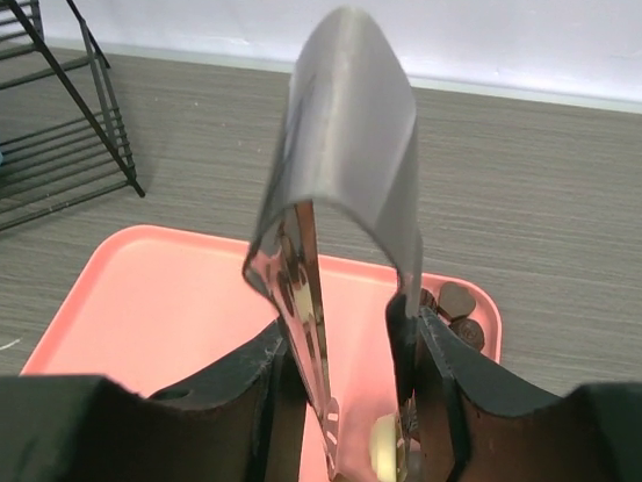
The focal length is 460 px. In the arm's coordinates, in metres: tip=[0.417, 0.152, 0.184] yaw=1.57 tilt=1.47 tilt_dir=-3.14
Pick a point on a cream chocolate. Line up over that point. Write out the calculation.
Cream chocolate: pixel (382, 448)
Spot straight below the gripper: (370, 433)
Error right in the picture ≈ 0.007 m
Error up in the picture ≈ -0.011 m
Picture right, in the arm's axes = (cos(yaw), sin(yaw)) = (cos(1.57), sin(1.57)) = (0.001, 1.000)
Picture up, in the arm's axes = (-sin(yaw), cos(yaw)) = (-1.000, 0.001)
Move = error right × picture right + error up × picture up = 0.007 × (0.001, 1.000) + (-0.011) × (-1.000, 0.001) = (0.011, 0.007) m
Target = tip + move = (0.417, 0.152) + (0.011, 0.007) = (0.428, 0.159) m
Distance to move = √(0.011² + 0.007²) = 0.013 m
Lined up already (within 0.02 m)? 0.013 < 0.02, so yes
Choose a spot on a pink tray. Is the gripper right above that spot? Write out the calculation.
Pink tray: pixel (172, 311)
Spot straight below the gripper: (370, 433)
Error right in the picture ≈ -0.144 m
Error up in the picture ≈ 0.085 m
Picture right, in the arm's axes = (cos(yaw), sin(yaw)) = (cos(1.57), sin(1.57)) = (0.001, 1.000)
Picture up, in the arm's axes = (-sin(yaw), cos(yaw)) = (-1.000, 0.001)
Move = error right × picture right + error up × picture up = -0.144 × (0.001, 1.000) + 0.085 × (-1.000, 0.001) = (-0.085, -0.144) m
Target = tip + move = (0.417, 0.152) + (-0.085, -0.144) = (0.332, 0.008) m
Distance to move = √((-0.085)² + (-0.144)²) = 0.167 m
Lined up (within 0.02 m)? 0.167 ≥ 0.02, so no
